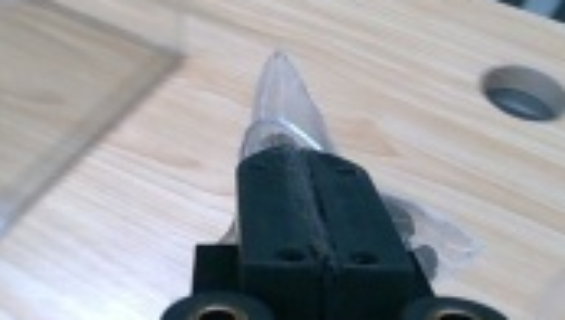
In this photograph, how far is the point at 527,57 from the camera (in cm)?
43.5

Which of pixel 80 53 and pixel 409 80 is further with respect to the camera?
pixel 409 80

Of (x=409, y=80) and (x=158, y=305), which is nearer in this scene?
(x=158, y=305)

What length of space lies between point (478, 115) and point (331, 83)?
81 mm

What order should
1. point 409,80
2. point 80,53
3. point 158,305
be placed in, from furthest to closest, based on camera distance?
point 409,80, point 80,53, point 158,305

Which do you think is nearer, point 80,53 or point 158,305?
point 158,305

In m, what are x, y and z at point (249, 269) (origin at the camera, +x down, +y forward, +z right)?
(0.013, 0.084, -0.004)

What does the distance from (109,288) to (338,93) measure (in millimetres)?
172

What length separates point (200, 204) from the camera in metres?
0.327

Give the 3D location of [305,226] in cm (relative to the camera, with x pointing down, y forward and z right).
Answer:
(0.9, 9.3, 0.3)

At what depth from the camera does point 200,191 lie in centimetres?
33.2

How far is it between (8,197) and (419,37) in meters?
0.261

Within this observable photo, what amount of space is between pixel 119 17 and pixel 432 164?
6.64 inches

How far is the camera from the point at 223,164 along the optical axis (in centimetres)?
34.7

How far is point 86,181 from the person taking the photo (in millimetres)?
330

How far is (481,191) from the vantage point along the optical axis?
1.152 ft

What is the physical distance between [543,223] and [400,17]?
0.171m

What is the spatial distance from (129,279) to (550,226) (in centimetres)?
19.6

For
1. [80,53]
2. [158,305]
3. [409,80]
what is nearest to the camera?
[158,305]

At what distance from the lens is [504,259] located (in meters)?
0.322

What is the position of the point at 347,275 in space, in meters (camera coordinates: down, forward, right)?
(0.014, 0.083, 0.007)

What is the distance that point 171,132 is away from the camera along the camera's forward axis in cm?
35.9

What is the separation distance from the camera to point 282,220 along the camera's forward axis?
0.312 ft
